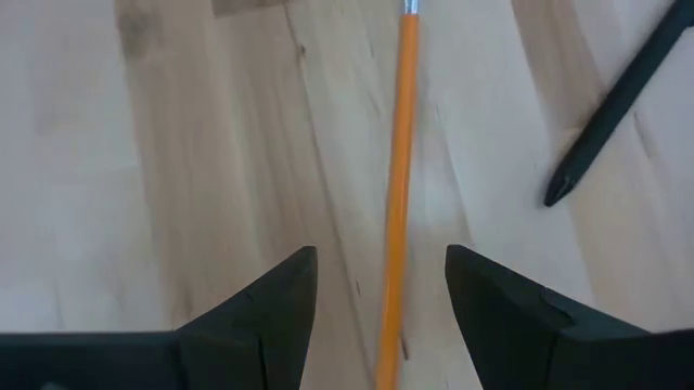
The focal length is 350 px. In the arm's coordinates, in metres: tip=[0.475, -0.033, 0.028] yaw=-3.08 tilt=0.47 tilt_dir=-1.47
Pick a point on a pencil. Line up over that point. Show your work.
Pencil: at (398, 195)
Where the gripper would land: (375, 251)
Offset right in the image: about 0.009 m
Offset up in the image: about 0.023 m
Image right, in the arm's axes = (cos(yaw), sin(yaw)) = (cos(-3.08), sin(-3.08)) = (-0.998, -0.062)
Image up, in the arm's axes = (-sin(yaw), cos(yaw)) = (0.062, -0.998)
Move = offset right * image right + offset up * image up = 0.009 * (-0.998, -0.062) + 0.023 * (0.062, -0.998) = (-0.008, -0.024) m
Goal = tip + move = (0.475, -0.033) + (-0.008, -0.024) = (0.467, -0.057) m
Distance to move = sqrt((-0.008)^2 + (-0.024)^2) = 0.025 m
Lined up before the move (within 0.02 m)? 0.025 >= 0.02, so no
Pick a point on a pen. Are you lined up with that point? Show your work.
Pen: at (621, 92)
Where the gripper would land: (375, 251)
Offset right in the image: about 0.103 m
Offset up in the image: about 0.066 m
Image right, in the arm's axes = (cos(yaw), sin(yaw)) = (cos(-3.08), sin(-3.08)) = (-0.998, -0.062)
Image up, in the arm's axes = (-sin(yaw), cos(yaw)) = (0.062, -0.998)
Move = offset right * image right + offset up * image up = 0.103 * (-0.998, -0.062) + 0.066 * (0.062, -0.998) = (-0.099, -0.072) m
Goal = tip + move = (0.475, -0.033) + (-0.099, -0.072) = (0.376, -0.105) m
Distance to move = sqrt((-0.099)^2 + (-0.072)^2) = 0.122 m
Lined up (within 0.02 m)? 0.122 >= 0.02, so no
